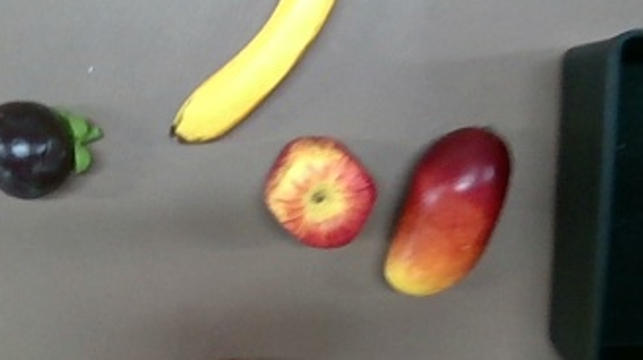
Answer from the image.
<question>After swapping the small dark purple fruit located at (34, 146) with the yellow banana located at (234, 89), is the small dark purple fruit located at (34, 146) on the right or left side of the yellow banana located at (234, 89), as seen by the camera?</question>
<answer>right</answer>
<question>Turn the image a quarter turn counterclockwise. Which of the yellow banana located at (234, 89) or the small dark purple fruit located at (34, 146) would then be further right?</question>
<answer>the small dark purple fruit</answer>
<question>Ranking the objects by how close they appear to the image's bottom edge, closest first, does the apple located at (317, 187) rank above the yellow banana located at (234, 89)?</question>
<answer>yes</answer>
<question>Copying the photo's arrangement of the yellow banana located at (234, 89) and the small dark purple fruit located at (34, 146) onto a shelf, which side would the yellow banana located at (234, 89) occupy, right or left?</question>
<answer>right</answer>
